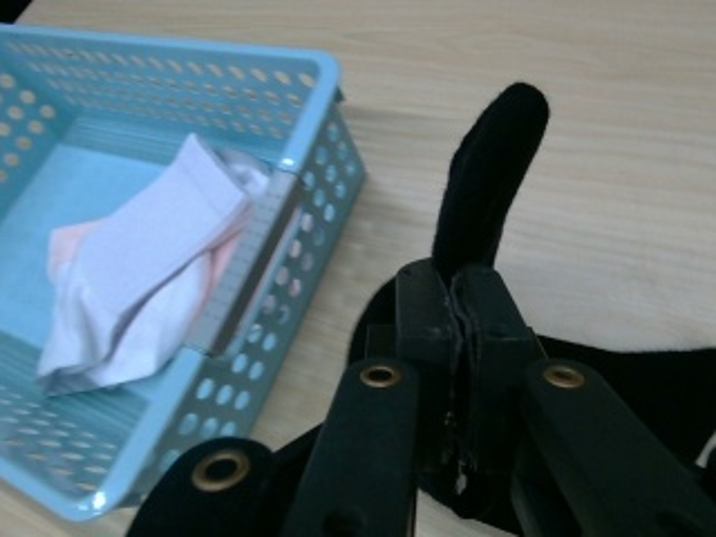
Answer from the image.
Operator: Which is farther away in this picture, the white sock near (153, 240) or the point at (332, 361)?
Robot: The white sock near (153, 240)
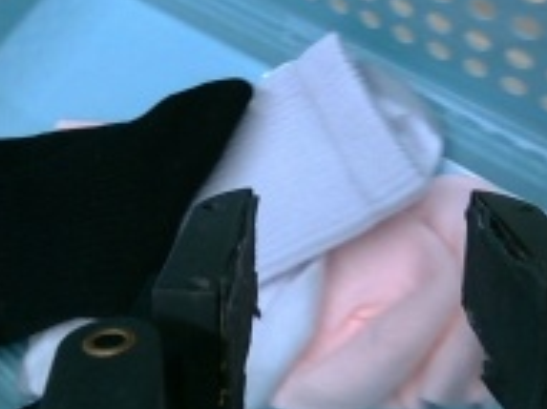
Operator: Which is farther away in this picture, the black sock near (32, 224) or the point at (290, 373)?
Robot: The black sock near (32, 224)
